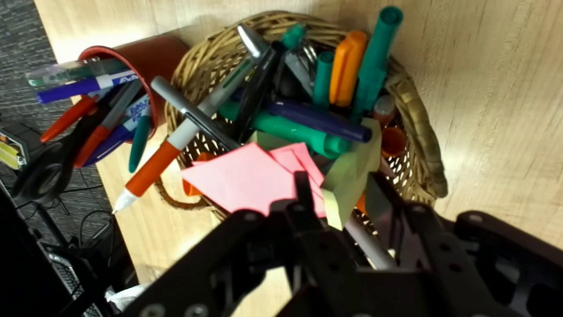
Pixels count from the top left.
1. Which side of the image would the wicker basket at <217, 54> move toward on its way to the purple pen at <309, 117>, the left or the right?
Right.
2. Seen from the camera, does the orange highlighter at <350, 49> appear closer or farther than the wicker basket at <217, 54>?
Closer.
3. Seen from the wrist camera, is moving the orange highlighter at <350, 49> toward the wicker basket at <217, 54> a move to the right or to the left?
Left.
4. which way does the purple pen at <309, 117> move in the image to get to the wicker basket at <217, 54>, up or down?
Up.
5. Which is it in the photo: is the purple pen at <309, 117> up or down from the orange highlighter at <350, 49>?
Down.
